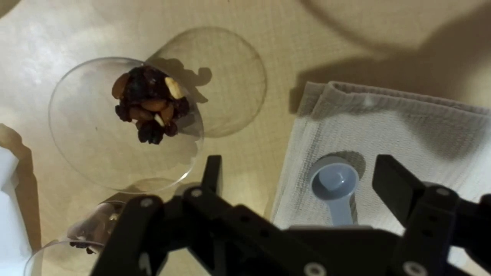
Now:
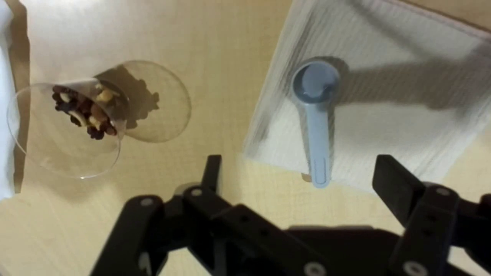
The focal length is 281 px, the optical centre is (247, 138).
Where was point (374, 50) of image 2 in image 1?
[384, 138]
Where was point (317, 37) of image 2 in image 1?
[326, 137]
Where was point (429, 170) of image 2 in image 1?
hidden
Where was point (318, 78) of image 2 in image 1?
[334, 173]
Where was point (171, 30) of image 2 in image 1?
[179, 148]
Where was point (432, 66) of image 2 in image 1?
[444, 143]
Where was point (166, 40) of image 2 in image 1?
[175, 157]
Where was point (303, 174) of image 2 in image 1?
hidden
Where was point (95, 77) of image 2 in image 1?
[105, 201]
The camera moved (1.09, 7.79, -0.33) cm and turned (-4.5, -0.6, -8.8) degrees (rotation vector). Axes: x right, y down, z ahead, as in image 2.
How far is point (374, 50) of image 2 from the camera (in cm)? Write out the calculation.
In image 1: (384, 138)
Lens distortion: small
Corrected for the turn = (384, 138) rotated by (4.5, 0.6, 8.8) degrees = (388, 137)
Parallax in y = 137 - 50 = 87 px
Pixels from centre = 137 - 138 = -1 px
Depth = (focal length * move down - pixels from centre * move ahead) / parallax = (281 * 7.79 - (-1) * (-0.33)) / 87 = (2188.99 - 0.33) / 87 = 2188.66 / 87 = 25.2 cm
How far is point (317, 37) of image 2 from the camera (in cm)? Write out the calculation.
In image 1: (326, 137)
Lens distortion: small
Corrected for the turn = (326, 137) rotated by (4.5, 0.6, 8.8) degrees = (330, 127)
Parallax in y = 127 - 37 = 90 px
Pixels from centre = 127 - 138 = -11 px
Depth = (focal length * move down - pixels from centre * move ahead) / parallax = (281 * 7.79 - (-11) * (-0.33)) / 90 = (2188.99 - 3.63) / 90 = 2185.36 / 90 = 24.3 cm
